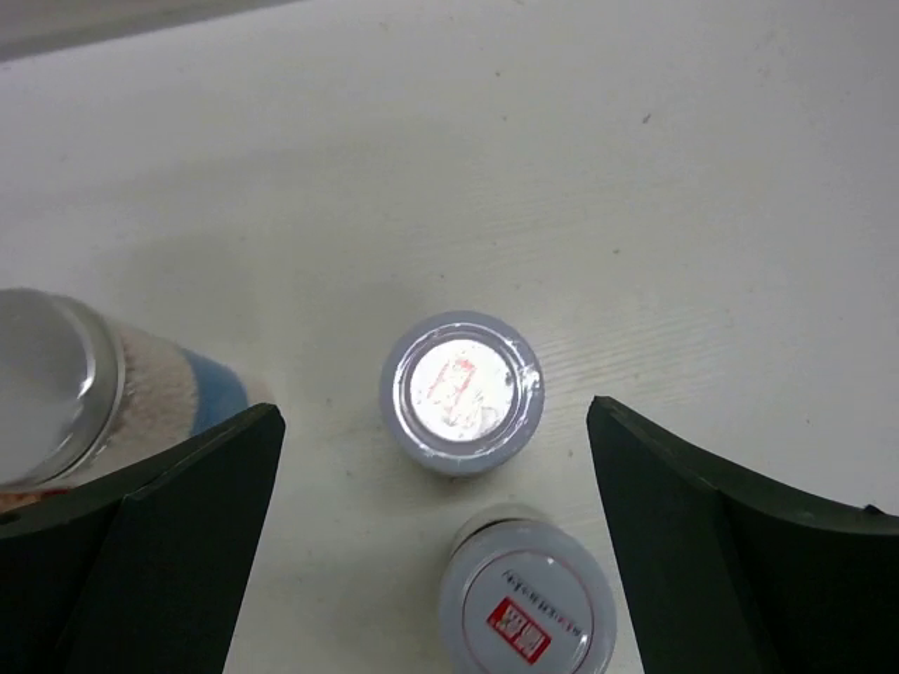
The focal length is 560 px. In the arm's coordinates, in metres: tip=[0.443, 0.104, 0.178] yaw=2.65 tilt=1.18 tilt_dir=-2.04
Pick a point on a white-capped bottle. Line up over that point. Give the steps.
White-capped bottle: at (527, 615)
Where the gripper would land: (448, 441)
Error right in the image ≈ 0.027 m
Error up in the image ≈ -0.058 m
Image right, in the arm's axes = (cos(yaw), sin(yaw)) = (cos(2.65), sin(2.65)) = (-0.882, 0.472)
Image up, in the arm's axes = (-sin(yaw), cos(yaw)) = (-0.472, -0.882)
Move = error right * image right + error up * image up = 0.027 * (-0.882, 0.472) + (-0.058) * (-0.472, -0.882) = (0.004, 0.064) m
New position = tip + move = (0.443, 0.104) + (0.004, 0.064) = (0.447, 0.168) m
Distance to move = sqrt(0.004^2 + 0.064^2) = 0.064 m
Lined up before the move (within 0.02 m)? 0.064 >= 0.02, so no
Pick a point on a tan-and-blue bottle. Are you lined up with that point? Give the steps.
Tan-and-blue bottle: at (84, 386)
Where the gripper would land: (448, 441)
Error right in the image ≈ -0.099 m
Error up in the image ≈ 0.009 m
Image right, in the arm's axes = (cos(yaw), sin(yaw)) = (cos(2.65), sin(2.65)) = (-0.882, 0.472)
Image up, in the arm's axes = (-sin(yaw), cos(yaw)) = (-0.472, -0.882)
Move = error right * image right + error up * image up = -0.099 * (-0.882, 0.472) + 0.009 * (-0.472, -0.882) = (0.083, -0.055) m
New position = tip + move = (0.443, 0.104) + (0.083, -0.055) = (0.526, 0.049) m
Distance to move = sqrt(0.083^2 + (-0.055)^2) = 0.100 m
Lined up (within 0.02 m)? 0.100 >= 0.02, so no
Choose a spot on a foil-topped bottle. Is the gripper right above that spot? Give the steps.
Foil-topped bottle: at (462, 395)
Where the gripper would land: (448, 441)
Error right in the image ≈ 0.006 m
Error up in the image ≈ 0.017 m
Image right, in the arm's axes = (cos(yaw), sin(yaw)) = (cos(2.65), sin(2.65)) = (-0.882, 0.472)
Image up, in the arm's axes = (-sin(yaw), cos(yaw)) = (-0.472, -0.882)
Move = error right * image right + error up * image up = 0.006 * (-0.882, 0.472) + 0.017 * (-0.472, -0.882) = (-0.013, -0.012) m
New position = tip + move = (0.443, 0.104) + (-0.013, -0.012) = (0.430, 0.092) m
Distance to move = sqrt((-0.013)^2 + (-0.012)^2) = 0.018 m
Lined up (within 0.02 m)? 0.018 < 0.02, so yes
